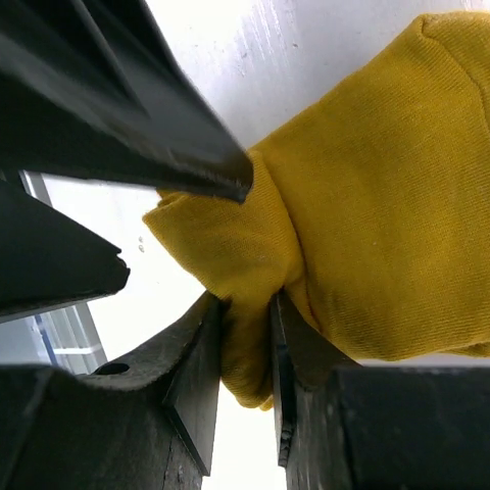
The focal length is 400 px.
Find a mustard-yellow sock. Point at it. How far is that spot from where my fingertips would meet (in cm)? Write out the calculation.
Where the fingertips would meet: pixel (248, 292), depth ≈ 14.9 cm
Mustard-yellow sock: pixel (411, 209), depth ≈ 11.1 cm
Ahead = object depth − fingertip depth = 11.1 − 14.9 = -3.8 cm
Right of the fingertips ≈ 4.7 cm
Down from the fingertips ≈ -2.8 cm
Distance = √(ahead² + right² + down²) = √((-3.8)² + 4.7² + (-2.8)²) = 6.7 cm
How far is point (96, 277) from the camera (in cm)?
10.8
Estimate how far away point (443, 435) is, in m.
0.030
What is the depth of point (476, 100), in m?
0.094
